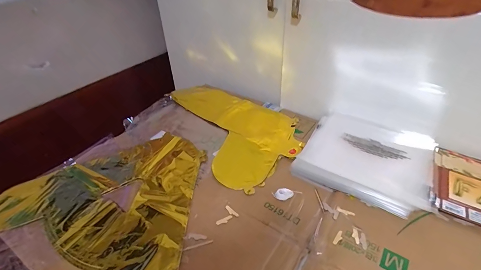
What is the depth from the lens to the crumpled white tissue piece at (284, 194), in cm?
48.4
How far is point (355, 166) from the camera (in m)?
0.55
